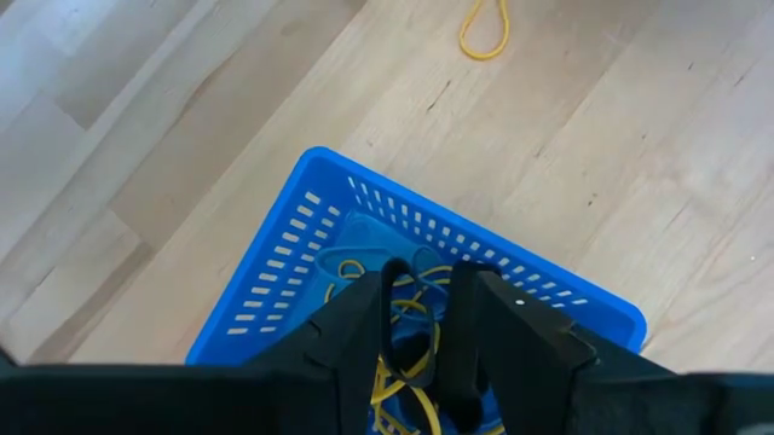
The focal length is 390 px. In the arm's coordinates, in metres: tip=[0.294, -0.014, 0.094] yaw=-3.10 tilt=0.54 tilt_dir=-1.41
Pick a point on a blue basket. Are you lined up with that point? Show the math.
Blue basket: at (334, 191)
Where the gripper would land: (424, 292)
Error right in the picture ≈ -0.044 m
Error up in the picture ≈ 0.050 m
Picture right, in the arm's axes = (cos(yaw), sin(yaw)) = (cos(-3.10), sin(-3.10)) = (-0.999, -0.042)
Picture up, in the arm's axes = (-sin(yaw), cos(yaw)) = (0.042, -0.999)
Move = error right * picture right + error up * picture up = -0.044 * (-0.999, -0.042) + 0.050 * (0.042, -0.999) = (0.046, -0.048) m
Goal = tip + move = (0.294, -0.014) + (0.046, -0.048) = (0.340, -0.062) m
Length of the move = sqrt(0.046^2 + (-0.048)^2) = 0.066 m
Lined up (within 0.02 m)? 0.066 >= 0.02, so no
